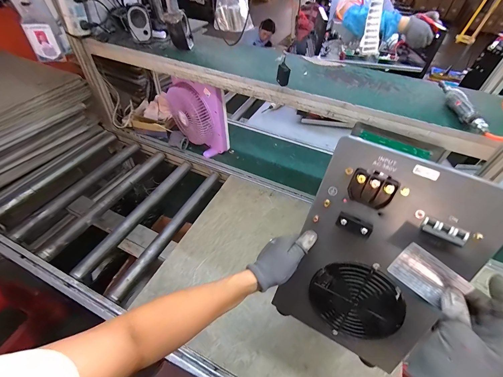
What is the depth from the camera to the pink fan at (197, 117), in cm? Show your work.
Edge pixels: (205, 83), (205, 157)
True size across the line of sight ≈ 31.2 cm
Size in the image = 157 - 83 = 74 px
Focal length ≈ 240 px
Distance = focal length · true size / size in the image = 240 · 31.2 / 74 = 101.2 cm
